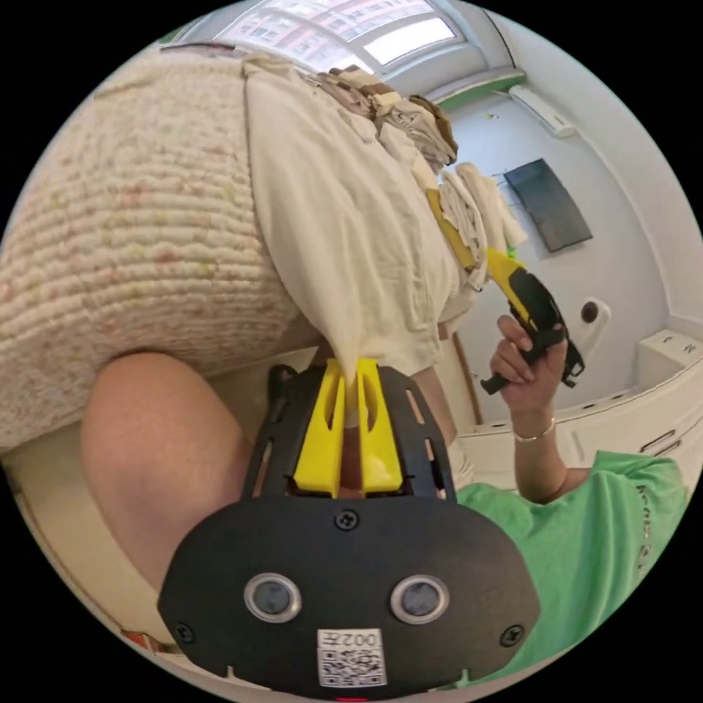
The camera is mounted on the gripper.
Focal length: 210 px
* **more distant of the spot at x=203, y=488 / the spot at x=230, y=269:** spot at x=230, y=269
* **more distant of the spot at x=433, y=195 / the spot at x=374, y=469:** spot at x=433, y=195
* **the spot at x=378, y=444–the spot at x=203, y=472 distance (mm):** 94
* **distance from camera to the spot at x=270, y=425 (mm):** 77
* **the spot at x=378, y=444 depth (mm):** 72
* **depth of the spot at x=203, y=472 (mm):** 82
